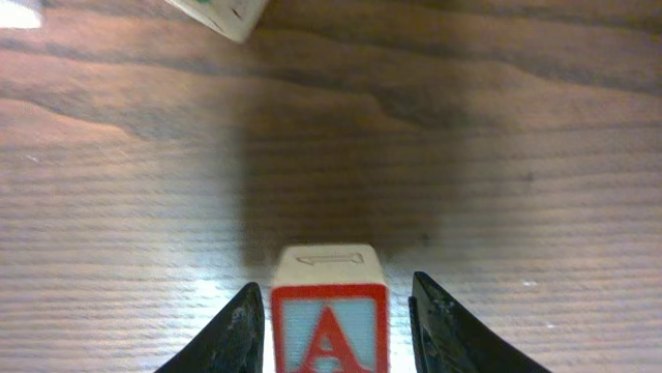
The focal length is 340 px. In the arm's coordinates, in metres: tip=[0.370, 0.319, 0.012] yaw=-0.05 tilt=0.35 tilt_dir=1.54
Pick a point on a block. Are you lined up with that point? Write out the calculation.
Block: pixel (329, 291)
Where the gripper would land: (326, 308)
Gap right in the image: about 0.000 m
Gap up in the image: about 0.010 m
Image right, in the arm's axes = (cos(yaw), sin(yaw)) = (cos(-0.05), sin(-0.05)) = (0.999, -0.050)
Image up, in the arm's axes = (-sin(yaw), cos(yaw)) = (0.050, 0.999)
Move = gap right * image right + gap up * image up = 0.000 * (0.999, -0.050) + 0.010 * (0.050, 0.999) = (0.001, 0.010) m
Target = tip + move = (0.370, 0.319) + (0.001, 0.010) = (0.371, 0.329) m
Length of the move = sqrt(0.001^2 + 0.010^2) = 0.010 m
Lined up (within 0.02 m)? 0.010 < 0.02, so yes
